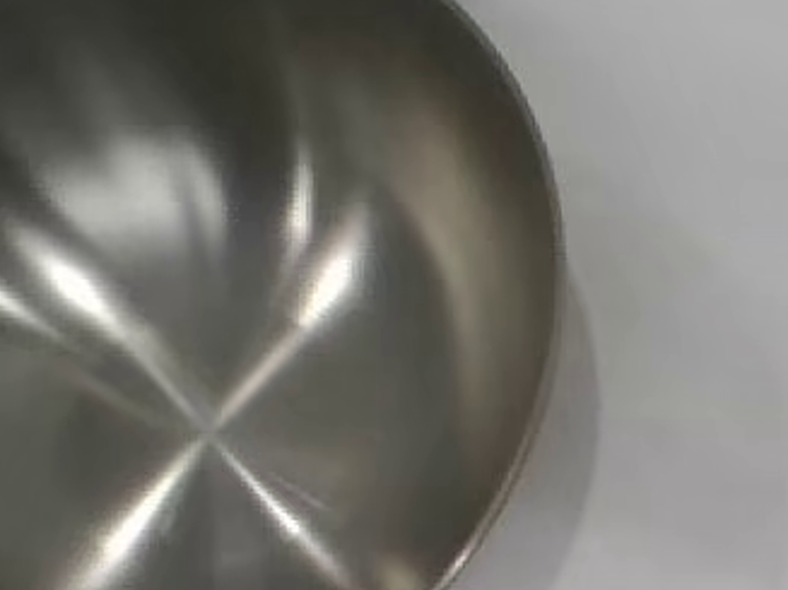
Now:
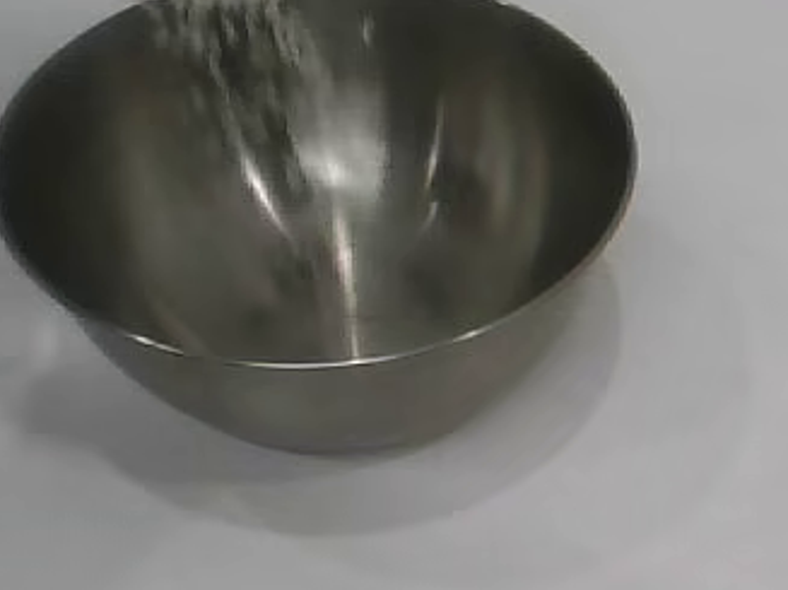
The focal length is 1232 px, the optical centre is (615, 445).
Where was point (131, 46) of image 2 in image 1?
out of view
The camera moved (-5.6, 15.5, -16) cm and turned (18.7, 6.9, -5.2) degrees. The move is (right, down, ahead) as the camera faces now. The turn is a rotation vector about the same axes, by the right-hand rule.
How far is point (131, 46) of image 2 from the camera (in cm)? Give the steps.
Same point in image 1: out of view, so can't triangulate
Depth ≈ 45.8 cm
